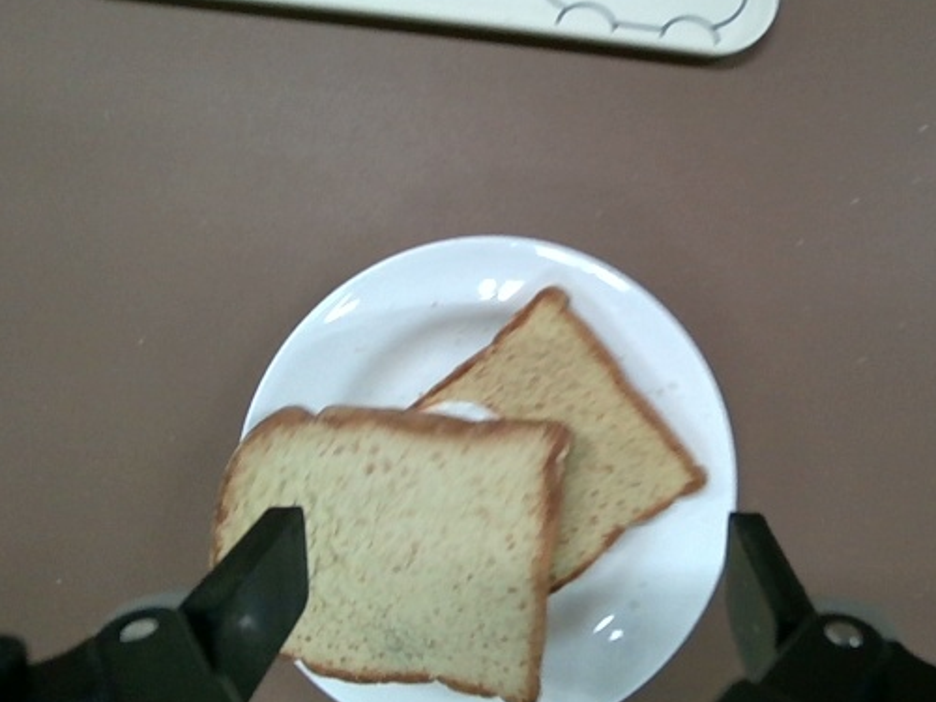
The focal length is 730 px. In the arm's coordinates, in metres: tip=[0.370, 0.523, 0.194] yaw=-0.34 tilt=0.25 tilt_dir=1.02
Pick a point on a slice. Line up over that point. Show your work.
Slice: at (435, 511)
Going straight down, the gripper lands at: (523, 456)
Offset right in the image ≈ -0.036 m
Offset up in the image ≈ -0.022 m
Image right, in the arm's axes = (cos(yaw), sin(yaw)) = (cos(-0.34), sin(-0.34)) = (0.943, -0.333)
Image up, in the arm's axes = (-sin(yaw), cos(yaw)) = (0.333, 0.943)
Move = offset right * image right + offset up * image up = -0.036 * (0.943, -0.333) + (-0.022) * (0.333, 0.943) = (-0.041, -0.009) m
Goal = tip + move = (0.370, 0.523) + (-0.041, -0.009) = (0.329, 0.514) m
Length of the move = sqrt((-0.041)^2 + (-0.009)^2) = 0.042 m
Already lined up (within 0.02 m)? 0.042 >= 0.02, so no
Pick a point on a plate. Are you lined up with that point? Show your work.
Plate: at (412, 315)
Going straight down, the gripper lands at: (523, 456)
Offset right in the image ≈ -0.052 m
Offset up in the image ≈ 0.061 m
Image right, in the arm's axes = (cos(yaw), sin(yaw)) = (cos(-0.34), sin(-0.34)) = (0.943, -0.333)
Image up, in the arm's axes = (-sin(yaw), cos(yaw)) = (0.333, 0.943)
Move = offset right * image right + offset up * image up = -0.052 * (0.943, -0.333) + 0.061 * (0.333, 0.943) = (-0.029, 0.075) m
Goal = tip + move = (0.370, 0.523) + (-0.029, 0.075) = (0.341, 0.598) m
Length of the move = sqrt((-0.029)^2 + 0.075^2) = 0.080 m
Lined up (within 0.02 m)? 0.080 >= 0.02, so no
